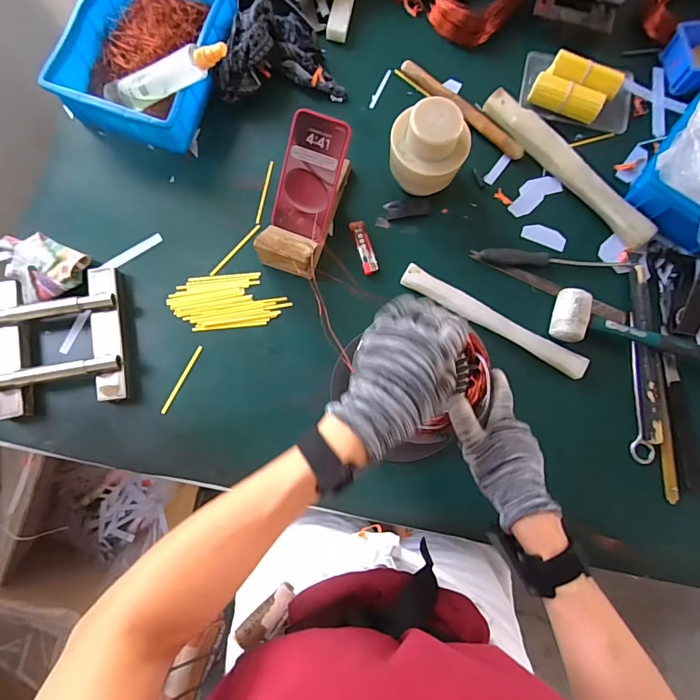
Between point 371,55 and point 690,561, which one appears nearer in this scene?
point 690,561

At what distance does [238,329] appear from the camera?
630 mm

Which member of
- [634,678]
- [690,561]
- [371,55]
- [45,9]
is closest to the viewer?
[634,678]

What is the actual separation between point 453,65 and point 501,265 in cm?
35.6

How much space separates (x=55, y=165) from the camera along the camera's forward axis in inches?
26.17

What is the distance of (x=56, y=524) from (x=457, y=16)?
140.8 centimetres

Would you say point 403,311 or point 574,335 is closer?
point 403,311

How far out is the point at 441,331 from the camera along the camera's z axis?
0.364 meters

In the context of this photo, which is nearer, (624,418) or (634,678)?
(634,678)

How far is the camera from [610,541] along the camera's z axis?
2.003 feet

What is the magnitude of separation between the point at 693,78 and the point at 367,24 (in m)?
0.522

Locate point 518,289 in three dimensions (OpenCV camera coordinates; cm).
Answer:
(26.2, -9.4, 65.3)

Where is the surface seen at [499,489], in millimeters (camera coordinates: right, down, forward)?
(138, 129, 389)

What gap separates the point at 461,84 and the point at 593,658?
2.526ft

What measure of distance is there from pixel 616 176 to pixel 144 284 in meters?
0.756

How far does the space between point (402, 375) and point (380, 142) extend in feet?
1.607

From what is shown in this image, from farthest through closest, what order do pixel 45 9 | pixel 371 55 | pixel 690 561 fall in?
pixel 45 9 > pixel 371 55 > pixel 690 561

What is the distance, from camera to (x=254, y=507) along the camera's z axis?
0.310 meters

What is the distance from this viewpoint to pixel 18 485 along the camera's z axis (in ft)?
2.951

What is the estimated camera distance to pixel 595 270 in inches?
25.82

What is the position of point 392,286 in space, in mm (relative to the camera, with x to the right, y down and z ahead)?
(64, -96, 640)

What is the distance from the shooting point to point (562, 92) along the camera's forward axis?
2.134 feet

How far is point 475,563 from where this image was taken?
58.8cm
